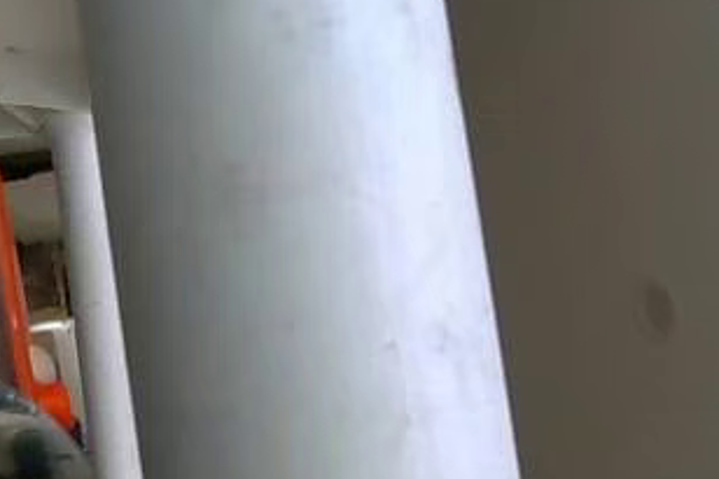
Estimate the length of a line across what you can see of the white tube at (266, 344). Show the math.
True size ~ 2.9 cm
Endpoints: (129, 364), (492, 313)
Size in pixels = sqrt((492 - 129)**2 + (364 - 313)**2) = 367 px
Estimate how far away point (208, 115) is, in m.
0.067
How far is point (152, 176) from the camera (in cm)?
7.0
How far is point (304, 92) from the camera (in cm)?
6.6
